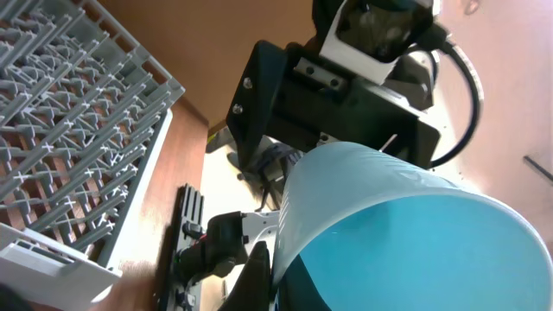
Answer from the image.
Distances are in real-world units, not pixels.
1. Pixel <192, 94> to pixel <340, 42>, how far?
755mm.
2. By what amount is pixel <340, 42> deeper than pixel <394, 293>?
58mm.
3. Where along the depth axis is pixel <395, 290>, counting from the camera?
127mm.
